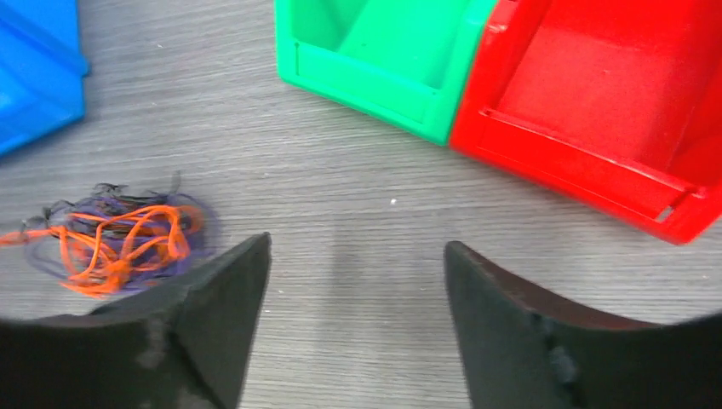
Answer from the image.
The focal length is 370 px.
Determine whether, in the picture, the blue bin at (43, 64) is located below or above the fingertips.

The blue bin at (43, 64) appears above the fingertips in the picture.

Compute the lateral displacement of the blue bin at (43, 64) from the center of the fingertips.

Roughly 24.8 centimetres to the left.

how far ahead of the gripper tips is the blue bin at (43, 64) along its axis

Around 18.5 centimetres forward.

